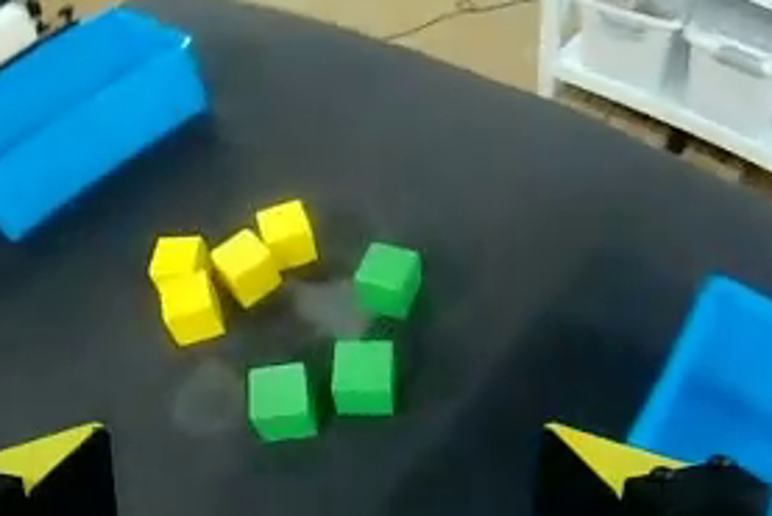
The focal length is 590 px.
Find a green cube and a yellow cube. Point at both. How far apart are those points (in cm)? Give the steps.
Green cube: pixel (280, 400), depth ≈ 28.6 cm
Yellow cube: pixel (249, 269), depth ≈ 35.1 cm
Difference in the image plane ≈ 6.7 cm
Depth difference = 35.1 − 28.6 = 6.5 cm
Distance = √(difference in the image plane² + depth difference²) = √(6.7² + 6.5²) = 9.3 cm
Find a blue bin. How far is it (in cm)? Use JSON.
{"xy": [124, 79], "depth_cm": 44.2}
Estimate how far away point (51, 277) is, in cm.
40.5
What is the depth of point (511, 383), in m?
0.306
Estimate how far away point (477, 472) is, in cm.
27.4
